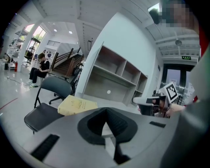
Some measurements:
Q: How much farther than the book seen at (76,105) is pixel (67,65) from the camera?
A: 2947 millimeters.
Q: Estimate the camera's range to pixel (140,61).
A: 726 millimeters.
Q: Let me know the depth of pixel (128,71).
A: 673 millimeters.
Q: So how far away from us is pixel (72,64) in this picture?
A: 2612 millimeters.
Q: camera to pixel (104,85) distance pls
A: 612 millimeters.
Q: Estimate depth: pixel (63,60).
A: 3208 millimeters.
